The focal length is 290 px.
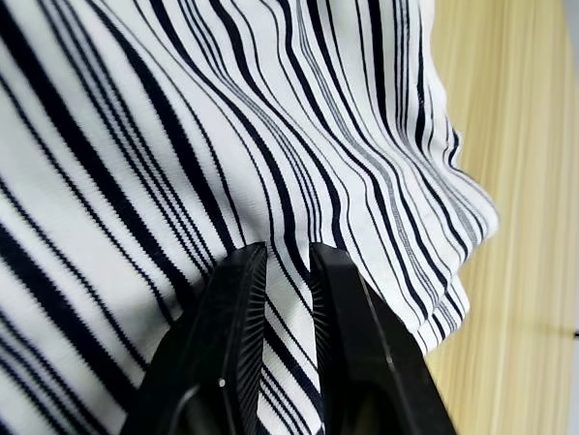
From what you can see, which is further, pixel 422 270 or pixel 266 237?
pixel 422 270

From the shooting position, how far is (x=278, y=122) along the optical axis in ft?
0.37

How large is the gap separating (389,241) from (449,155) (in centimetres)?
9.3

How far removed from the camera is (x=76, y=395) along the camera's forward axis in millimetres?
66

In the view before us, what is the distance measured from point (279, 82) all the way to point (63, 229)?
0.285ft

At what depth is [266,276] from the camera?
104 millimetres

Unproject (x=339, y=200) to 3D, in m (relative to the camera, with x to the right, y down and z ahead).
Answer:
(0.021, -0.007, 0.124)

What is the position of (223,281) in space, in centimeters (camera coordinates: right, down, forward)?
(-1.7, 1.6, 7.5)

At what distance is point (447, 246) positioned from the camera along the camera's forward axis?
17.3 centimetres

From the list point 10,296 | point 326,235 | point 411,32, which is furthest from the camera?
point 411,32

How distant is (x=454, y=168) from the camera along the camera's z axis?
19.7 centimetres

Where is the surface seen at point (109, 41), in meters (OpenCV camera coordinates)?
(-0.042, -0.041, 0.071)

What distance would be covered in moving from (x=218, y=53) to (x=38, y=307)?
0.09 metres

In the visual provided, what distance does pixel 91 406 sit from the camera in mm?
68

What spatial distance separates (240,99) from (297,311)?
0.08 m

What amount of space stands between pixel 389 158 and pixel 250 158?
0.292ft

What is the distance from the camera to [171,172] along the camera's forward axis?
8.1cm

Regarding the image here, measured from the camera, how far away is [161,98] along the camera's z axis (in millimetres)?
77

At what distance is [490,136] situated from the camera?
10.36 inches

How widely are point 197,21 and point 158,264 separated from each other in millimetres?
75

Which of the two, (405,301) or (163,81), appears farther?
(405,301)

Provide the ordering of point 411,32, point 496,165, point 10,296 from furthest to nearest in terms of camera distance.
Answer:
point 496,165, point 411,32, point 10,296

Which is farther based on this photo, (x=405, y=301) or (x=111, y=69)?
(x=405, y=301)
